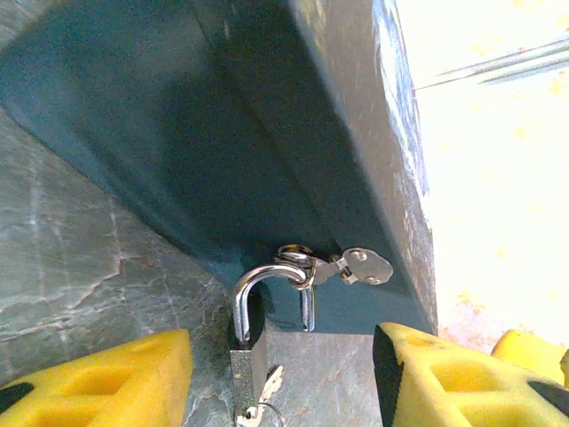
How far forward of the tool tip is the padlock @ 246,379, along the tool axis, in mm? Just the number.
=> 13
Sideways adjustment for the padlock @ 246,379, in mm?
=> left 13
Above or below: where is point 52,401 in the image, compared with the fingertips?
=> below
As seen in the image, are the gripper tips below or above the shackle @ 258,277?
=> below
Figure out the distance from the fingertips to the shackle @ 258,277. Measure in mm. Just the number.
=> 21
